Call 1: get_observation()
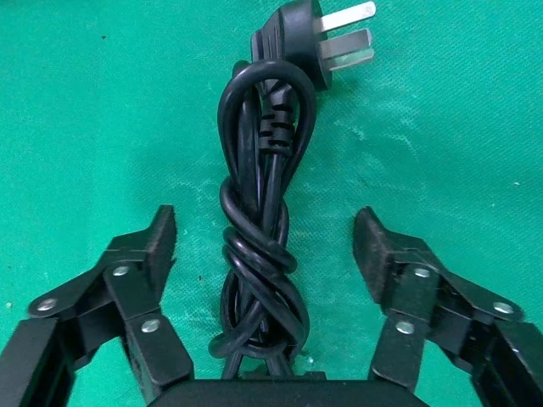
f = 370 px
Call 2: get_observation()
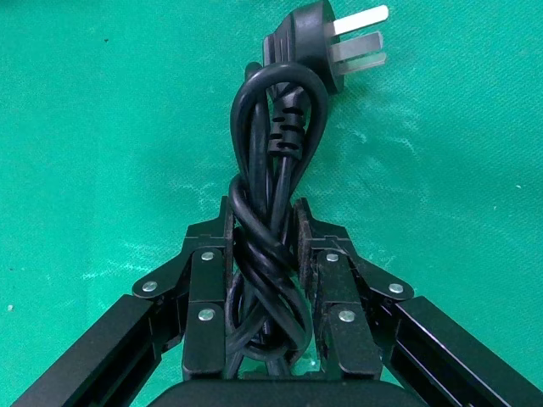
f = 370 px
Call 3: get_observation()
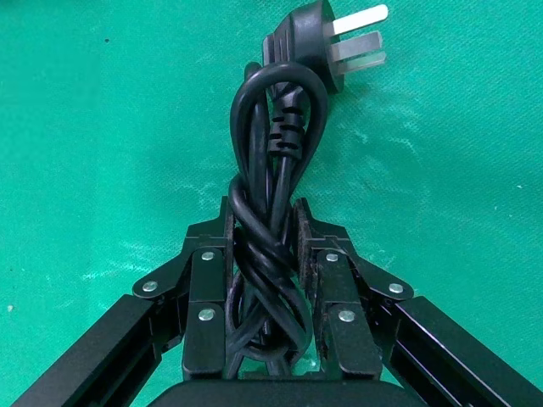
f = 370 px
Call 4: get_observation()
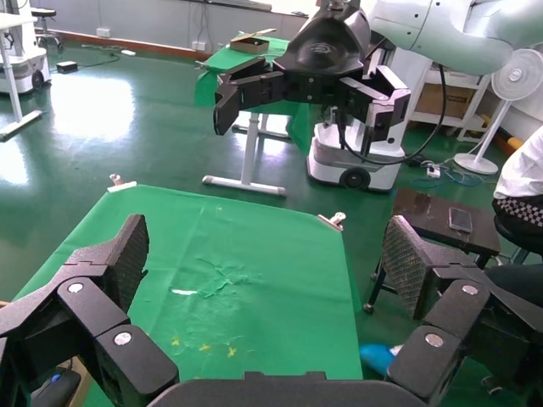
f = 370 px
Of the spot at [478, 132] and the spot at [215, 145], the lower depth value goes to the spot at [215, 145].
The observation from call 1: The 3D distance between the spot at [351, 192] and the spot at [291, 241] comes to 4 cm.
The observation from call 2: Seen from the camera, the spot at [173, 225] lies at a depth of 18 cm.
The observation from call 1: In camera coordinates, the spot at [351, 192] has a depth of 17 cm.
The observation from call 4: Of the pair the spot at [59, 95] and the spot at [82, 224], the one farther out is the spot at [59, 95].
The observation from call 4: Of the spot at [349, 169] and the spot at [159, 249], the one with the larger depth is the spot at [349, 169].
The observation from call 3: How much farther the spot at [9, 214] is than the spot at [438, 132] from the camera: 3 cm.
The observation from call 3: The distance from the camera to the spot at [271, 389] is 7 cm.
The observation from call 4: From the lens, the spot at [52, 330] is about 9 cm away.
